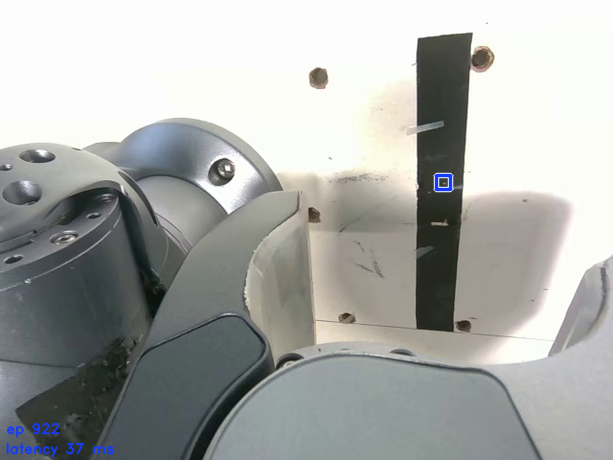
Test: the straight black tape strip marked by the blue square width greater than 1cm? Yes
